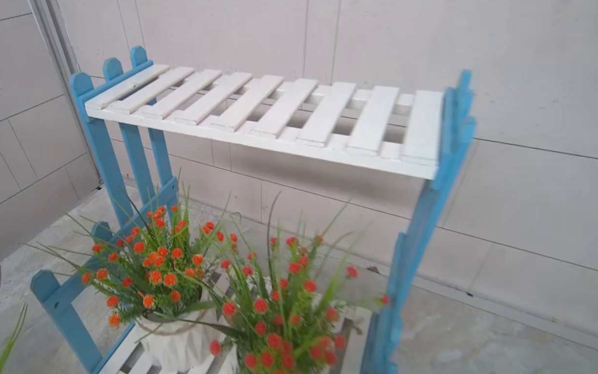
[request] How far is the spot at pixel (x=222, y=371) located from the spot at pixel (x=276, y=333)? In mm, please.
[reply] 183 mm
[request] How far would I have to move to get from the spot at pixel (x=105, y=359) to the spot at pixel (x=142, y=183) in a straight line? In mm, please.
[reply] 213 mm
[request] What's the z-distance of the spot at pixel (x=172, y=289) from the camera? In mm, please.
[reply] 280 mm
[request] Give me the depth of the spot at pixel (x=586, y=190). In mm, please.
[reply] 411 mm
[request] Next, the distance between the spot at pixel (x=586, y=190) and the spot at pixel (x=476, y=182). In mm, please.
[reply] 96 mm
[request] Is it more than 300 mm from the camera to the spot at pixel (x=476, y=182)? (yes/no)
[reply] Yes
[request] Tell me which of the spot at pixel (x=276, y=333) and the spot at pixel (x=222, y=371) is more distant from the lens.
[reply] The spot at pixel (x=222, y=371)
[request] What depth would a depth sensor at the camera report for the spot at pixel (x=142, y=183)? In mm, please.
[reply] 355 mm
